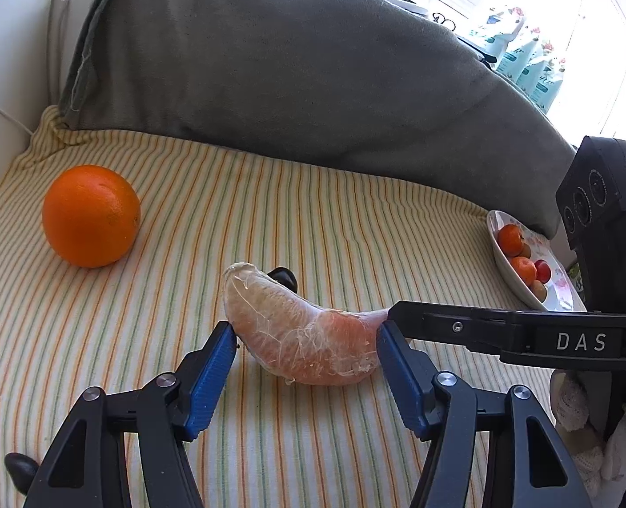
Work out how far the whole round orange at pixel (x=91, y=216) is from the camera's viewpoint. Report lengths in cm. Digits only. 11.2
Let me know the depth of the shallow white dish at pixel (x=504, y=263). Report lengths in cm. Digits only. 23.3
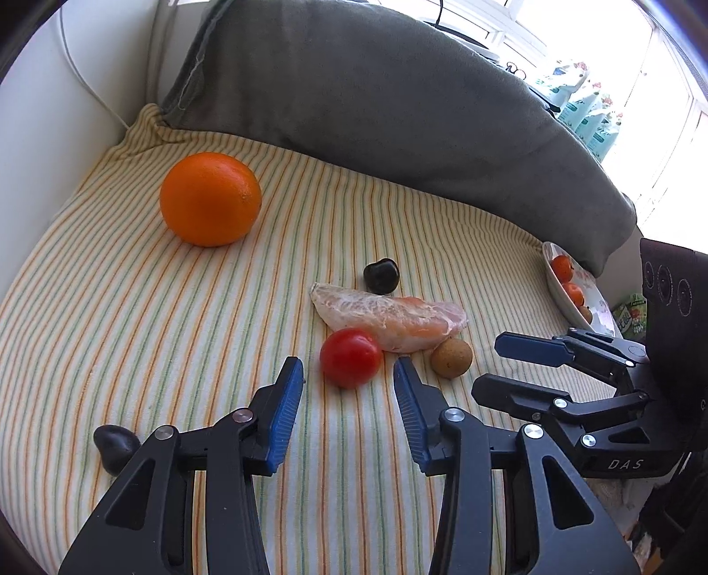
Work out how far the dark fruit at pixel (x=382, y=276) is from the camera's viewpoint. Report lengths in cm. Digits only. 18.0
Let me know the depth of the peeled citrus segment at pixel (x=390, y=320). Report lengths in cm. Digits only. 14.6
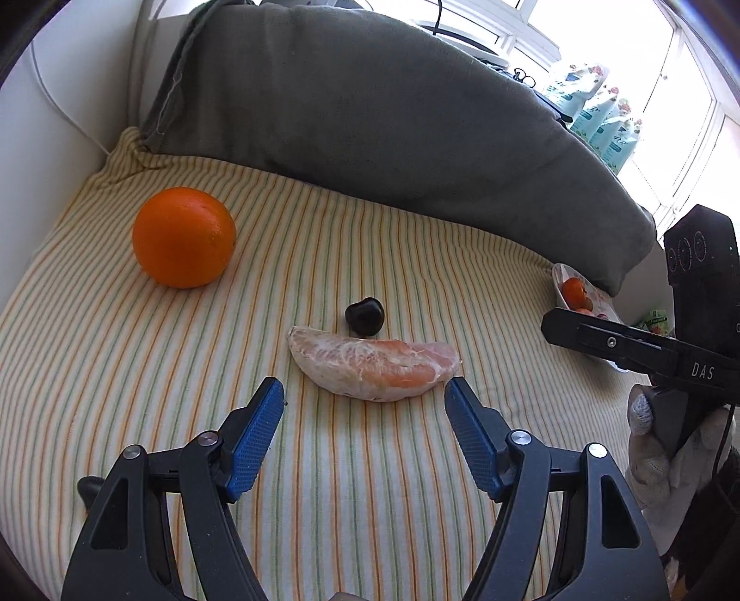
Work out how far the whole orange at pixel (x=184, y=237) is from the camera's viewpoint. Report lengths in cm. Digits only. 13.3
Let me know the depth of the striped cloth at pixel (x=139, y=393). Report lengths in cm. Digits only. 10.7
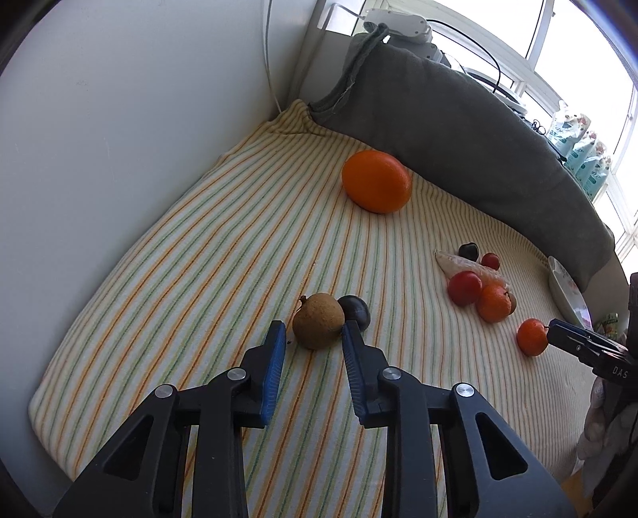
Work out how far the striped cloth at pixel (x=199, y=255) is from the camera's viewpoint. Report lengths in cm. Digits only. 14.5
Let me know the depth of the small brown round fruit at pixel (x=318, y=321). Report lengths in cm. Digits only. 11.4
